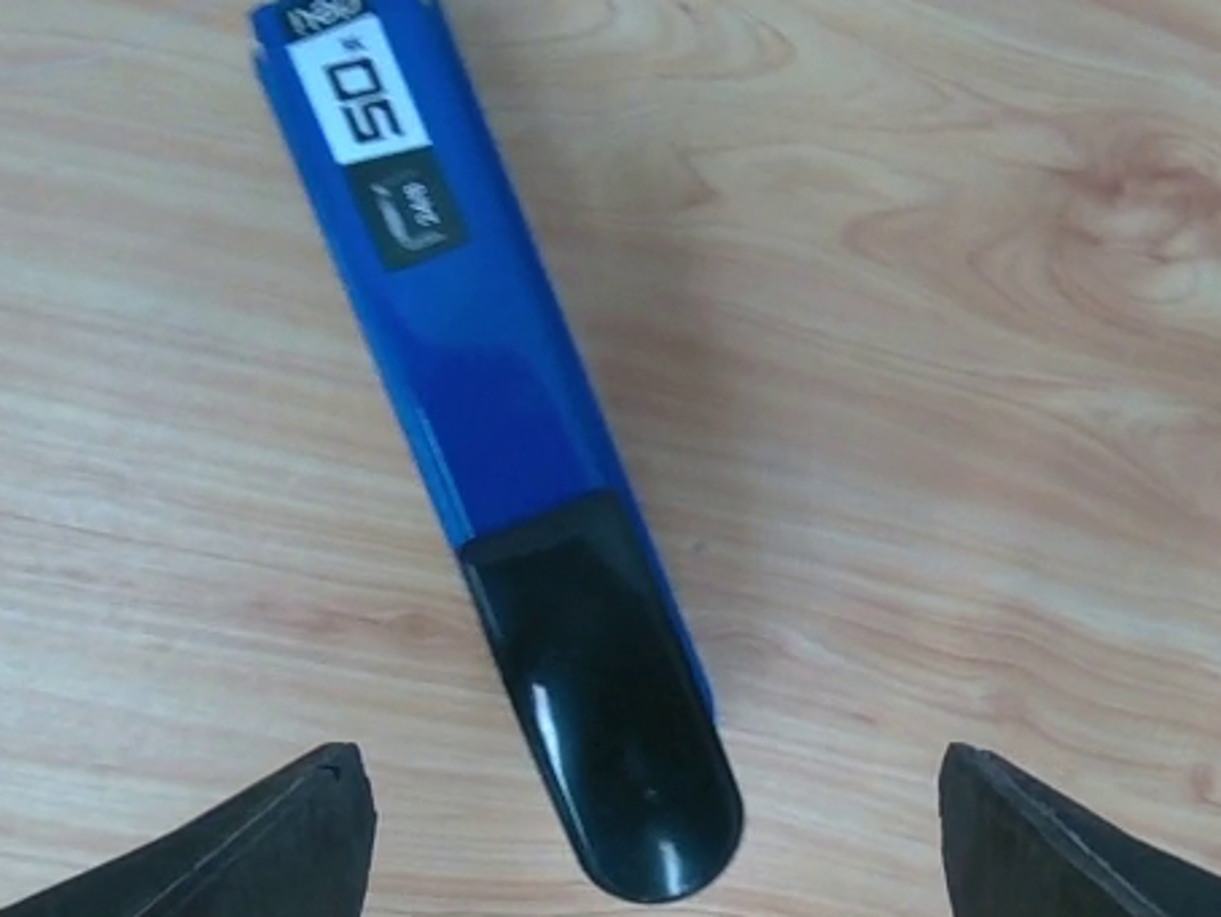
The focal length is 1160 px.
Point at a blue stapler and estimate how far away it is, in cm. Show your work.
Pixel: (364, 76)
Edge pixels: (420, 472), (595, 402)
Size in the image = √((595 − 420)² + (472 − 402)²) = 188 px
Physical size ≈ 2.8 cm
Distance from the camera = focal length × physical size ÷ size in the image = 1160 × 2.8 ÷ 188 = 17.3 cm
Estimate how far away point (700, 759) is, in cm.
17.6
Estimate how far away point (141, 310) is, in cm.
19.8
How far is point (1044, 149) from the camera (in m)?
0.21
